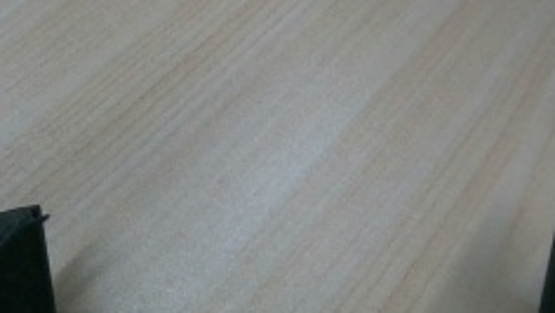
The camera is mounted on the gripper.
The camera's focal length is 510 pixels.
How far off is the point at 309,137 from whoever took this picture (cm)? 11.7 centimetres
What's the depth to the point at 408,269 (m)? 0.102 metres
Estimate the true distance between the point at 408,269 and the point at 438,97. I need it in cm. 4.5 centimetres
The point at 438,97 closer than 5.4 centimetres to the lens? no
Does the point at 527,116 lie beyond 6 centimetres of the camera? yes
